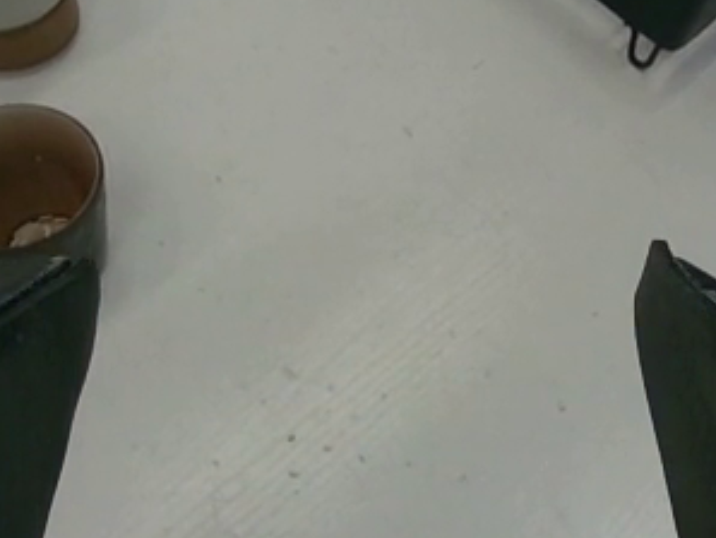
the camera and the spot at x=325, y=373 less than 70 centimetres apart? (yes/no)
yes

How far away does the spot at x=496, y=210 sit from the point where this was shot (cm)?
approximately 47 centimetres

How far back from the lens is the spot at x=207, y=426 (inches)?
approximately 16 inches

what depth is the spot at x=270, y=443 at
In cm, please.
approximately 42 centimetres

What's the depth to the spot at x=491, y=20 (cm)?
approximately 52 centimetres

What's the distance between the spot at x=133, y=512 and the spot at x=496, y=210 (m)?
approximately 0.22 metres

